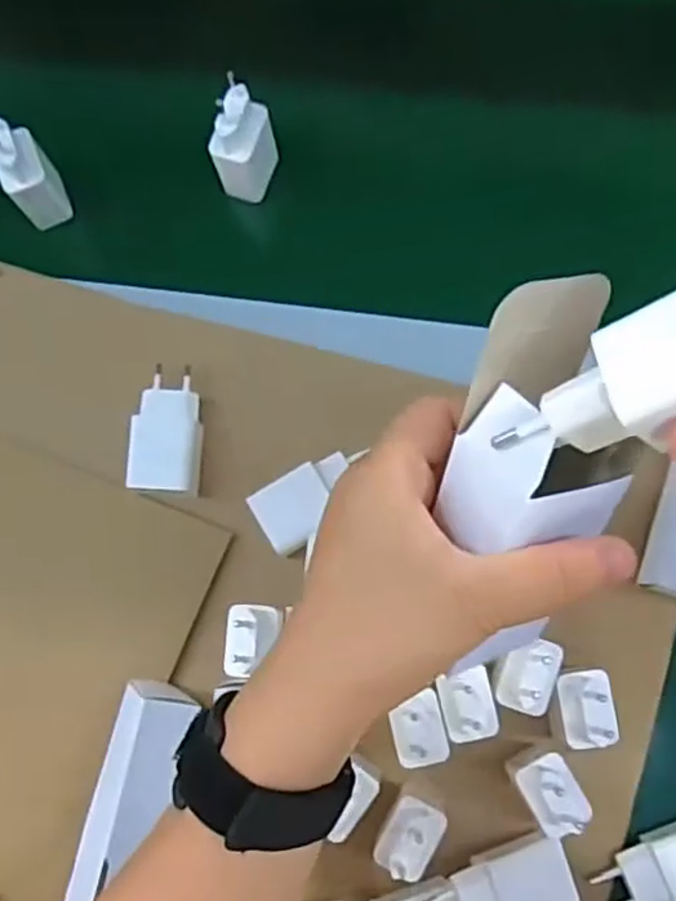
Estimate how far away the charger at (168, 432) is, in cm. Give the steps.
Opposite edges: (159, 367), (148, 493)
Real size ≈ 7.6 cm
Apparent size = sqrt((159 - 148)^2 + (493 - 367)^2) = 126 px
Focal length ≈ 790 px
Depth = focal length * real size / apparent size = 790 * 7.6 / 126 = 47.7 cm
